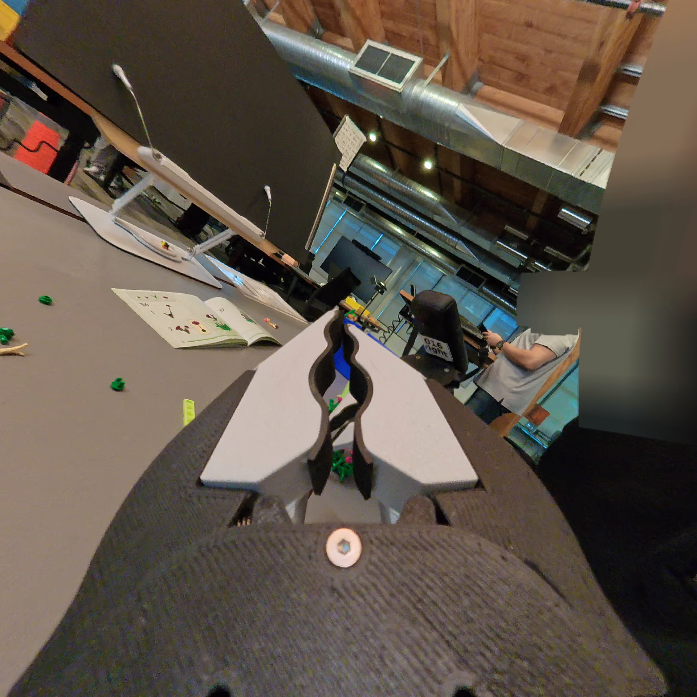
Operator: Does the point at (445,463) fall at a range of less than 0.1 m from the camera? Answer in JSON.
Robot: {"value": true}
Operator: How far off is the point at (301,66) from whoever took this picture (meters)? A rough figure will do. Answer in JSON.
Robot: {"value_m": 3.5}
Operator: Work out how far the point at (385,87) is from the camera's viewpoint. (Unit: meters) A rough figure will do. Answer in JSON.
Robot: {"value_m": 2.8}
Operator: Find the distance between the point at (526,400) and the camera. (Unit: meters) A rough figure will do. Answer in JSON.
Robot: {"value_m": 2.0}
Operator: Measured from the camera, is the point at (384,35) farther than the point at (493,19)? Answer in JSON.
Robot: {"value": true}
